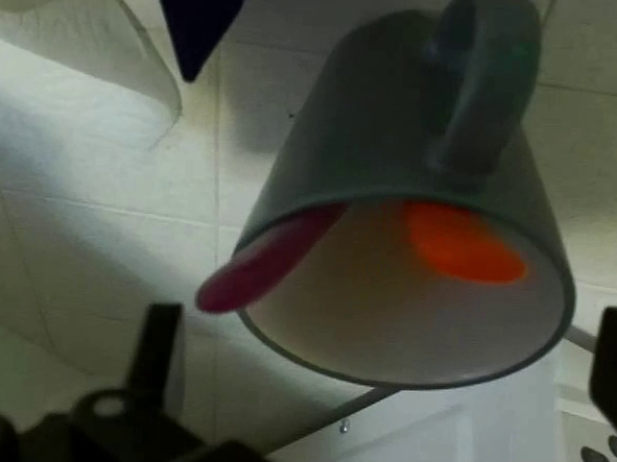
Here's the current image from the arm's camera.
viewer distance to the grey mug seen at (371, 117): 20.5 cm
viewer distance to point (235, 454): 9.5 cm
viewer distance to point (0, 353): 46.7 cm
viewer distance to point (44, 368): 48.8 cm
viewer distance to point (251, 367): 47.3 cm
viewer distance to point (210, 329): 44.3 cm
